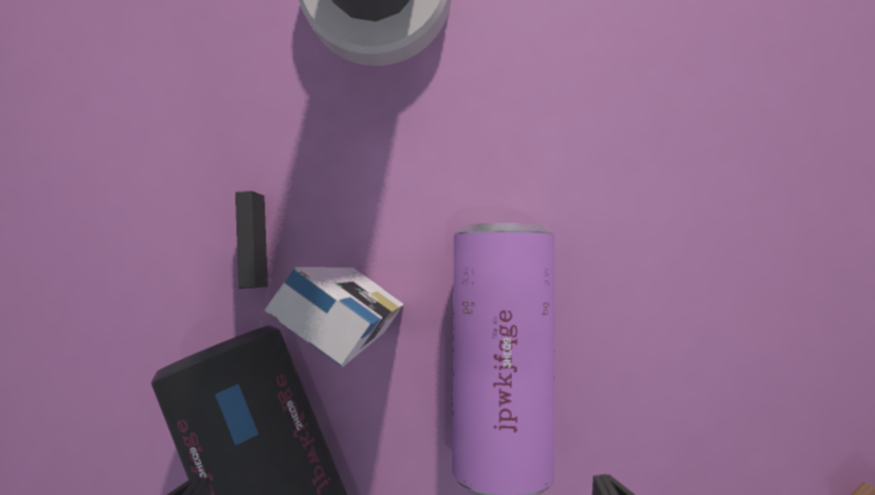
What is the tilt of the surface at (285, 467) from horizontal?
43 degrees
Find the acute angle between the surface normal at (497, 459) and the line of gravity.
10 degrees
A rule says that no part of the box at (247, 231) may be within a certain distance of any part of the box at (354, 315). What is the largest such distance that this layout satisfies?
4 cm
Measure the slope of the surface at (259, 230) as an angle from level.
90 degrees
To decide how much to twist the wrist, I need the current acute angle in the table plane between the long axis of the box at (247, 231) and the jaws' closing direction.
87 degrees
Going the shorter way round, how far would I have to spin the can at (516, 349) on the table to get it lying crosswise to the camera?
90 degrees
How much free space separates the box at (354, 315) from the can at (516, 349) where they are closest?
3 cm
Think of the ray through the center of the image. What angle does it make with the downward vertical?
4 degrees
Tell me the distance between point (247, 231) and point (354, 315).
12 cm
